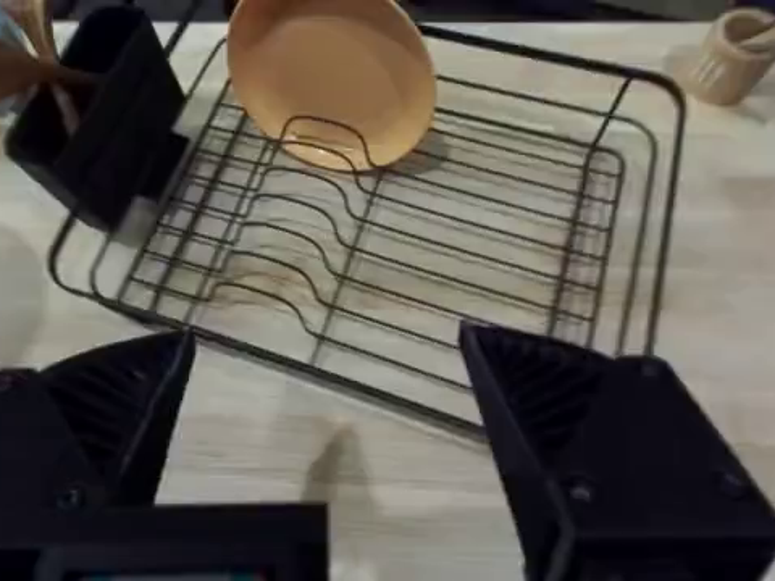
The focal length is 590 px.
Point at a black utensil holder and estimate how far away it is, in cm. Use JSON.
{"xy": [102, 167], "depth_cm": 44.8}
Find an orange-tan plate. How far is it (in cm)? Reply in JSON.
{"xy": [331, 66], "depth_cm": 47.5}
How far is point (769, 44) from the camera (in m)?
0.480
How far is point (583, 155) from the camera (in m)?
0.521
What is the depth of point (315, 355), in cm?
46.6
